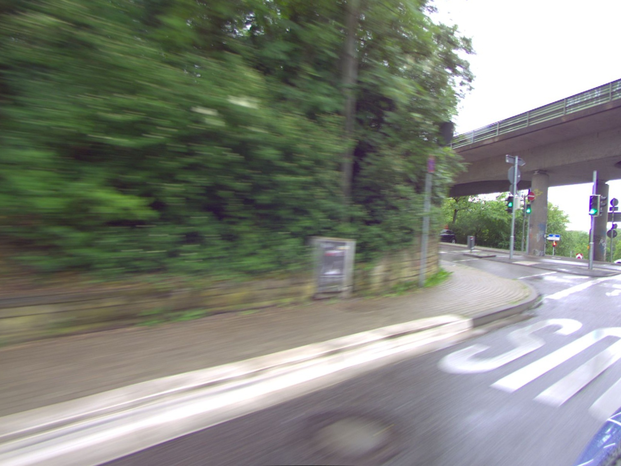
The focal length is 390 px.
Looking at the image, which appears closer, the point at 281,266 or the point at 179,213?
the point at 179,213

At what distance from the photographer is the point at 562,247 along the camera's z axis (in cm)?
5604

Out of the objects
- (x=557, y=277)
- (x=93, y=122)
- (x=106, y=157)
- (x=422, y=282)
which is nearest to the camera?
(x=93, y=122)

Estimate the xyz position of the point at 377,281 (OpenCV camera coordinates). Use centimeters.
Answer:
(135, 94, 782)

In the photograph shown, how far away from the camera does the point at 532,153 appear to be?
26.0m

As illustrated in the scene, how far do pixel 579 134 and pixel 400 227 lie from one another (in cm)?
2048

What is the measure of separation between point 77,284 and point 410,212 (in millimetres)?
6556

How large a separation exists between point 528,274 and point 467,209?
40.5 meters

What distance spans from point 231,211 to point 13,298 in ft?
10.8

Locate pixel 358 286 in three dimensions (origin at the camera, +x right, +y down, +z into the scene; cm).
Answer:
(91, 98, 736)

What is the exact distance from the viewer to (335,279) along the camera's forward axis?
693cm

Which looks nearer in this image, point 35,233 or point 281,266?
point 35,233

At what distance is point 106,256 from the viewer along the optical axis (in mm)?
4828

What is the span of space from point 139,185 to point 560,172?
28.9 metres

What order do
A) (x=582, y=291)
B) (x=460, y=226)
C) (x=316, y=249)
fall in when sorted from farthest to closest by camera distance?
1. (x=460, y=226)
2. (x=582, y=291)
3. (x=316, y=249)

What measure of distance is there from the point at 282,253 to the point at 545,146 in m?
25.2

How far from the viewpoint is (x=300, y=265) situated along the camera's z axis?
21.3ft

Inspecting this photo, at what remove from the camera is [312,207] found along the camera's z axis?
6.65m

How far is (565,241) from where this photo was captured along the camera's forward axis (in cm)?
5570

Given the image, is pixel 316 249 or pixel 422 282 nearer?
pixel 316 249

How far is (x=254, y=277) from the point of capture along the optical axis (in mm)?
5921

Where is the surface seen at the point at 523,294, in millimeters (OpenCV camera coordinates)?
(4717, 1304, 8550)

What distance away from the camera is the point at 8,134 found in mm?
4829
